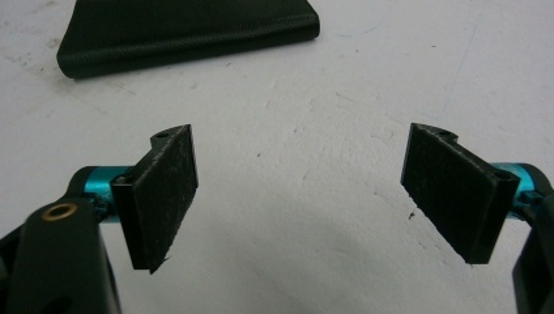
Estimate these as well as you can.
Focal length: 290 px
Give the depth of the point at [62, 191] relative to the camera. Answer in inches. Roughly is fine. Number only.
6

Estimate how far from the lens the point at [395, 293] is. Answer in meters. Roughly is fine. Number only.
0.12

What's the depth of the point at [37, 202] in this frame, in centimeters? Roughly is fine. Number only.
15

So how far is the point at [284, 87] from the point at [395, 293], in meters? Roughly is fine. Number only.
0.14

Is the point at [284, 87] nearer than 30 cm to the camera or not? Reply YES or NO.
YES

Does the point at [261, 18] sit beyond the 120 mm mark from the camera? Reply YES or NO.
YES

